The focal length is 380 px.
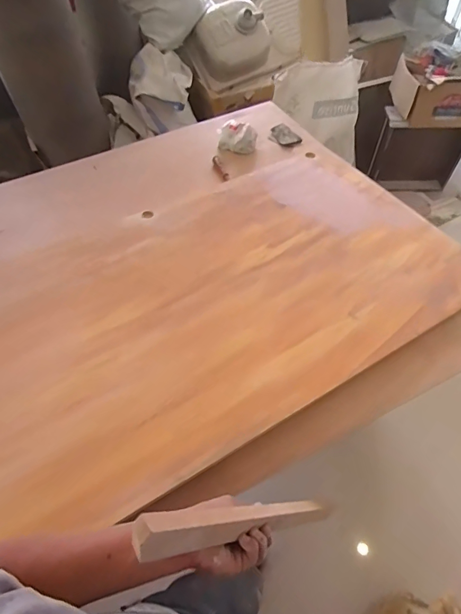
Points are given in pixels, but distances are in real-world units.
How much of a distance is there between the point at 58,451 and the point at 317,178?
1040 mm

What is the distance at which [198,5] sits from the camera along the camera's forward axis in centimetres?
187.5

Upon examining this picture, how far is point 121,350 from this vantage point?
81.7 centimetres

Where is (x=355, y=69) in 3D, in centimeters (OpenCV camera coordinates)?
(51.1, -97.3, 156.2)

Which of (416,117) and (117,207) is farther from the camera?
(416,117)

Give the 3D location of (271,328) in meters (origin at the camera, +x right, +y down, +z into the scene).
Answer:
(0.091, 0.048, 0.859)

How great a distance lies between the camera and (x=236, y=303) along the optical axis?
89.8cm

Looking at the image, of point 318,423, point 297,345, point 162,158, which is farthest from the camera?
point 162,158

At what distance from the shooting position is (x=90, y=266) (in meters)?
0.990

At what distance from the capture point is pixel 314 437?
0.742 m

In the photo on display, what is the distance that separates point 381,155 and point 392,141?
0.307ft

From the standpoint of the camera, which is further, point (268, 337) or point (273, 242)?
point (273, 242)

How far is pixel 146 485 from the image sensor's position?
65.0 centimetres

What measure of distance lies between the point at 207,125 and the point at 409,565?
2202mm

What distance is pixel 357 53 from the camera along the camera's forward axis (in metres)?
2.213

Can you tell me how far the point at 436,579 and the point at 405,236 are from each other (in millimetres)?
1659

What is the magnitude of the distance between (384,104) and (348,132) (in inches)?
19.03

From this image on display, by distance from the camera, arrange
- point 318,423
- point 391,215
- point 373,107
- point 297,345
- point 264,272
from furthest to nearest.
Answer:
point 373,107, point 391,215, point 264,272, point 297,345, point 318,423

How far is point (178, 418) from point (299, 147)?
1040 millimetres

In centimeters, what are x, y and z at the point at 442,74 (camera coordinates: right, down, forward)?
(99.5, -109.3, 179.4)

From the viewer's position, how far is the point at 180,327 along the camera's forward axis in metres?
0.855

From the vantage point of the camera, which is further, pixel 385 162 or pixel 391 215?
pixel 385 162

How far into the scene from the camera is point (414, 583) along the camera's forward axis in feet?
5.812
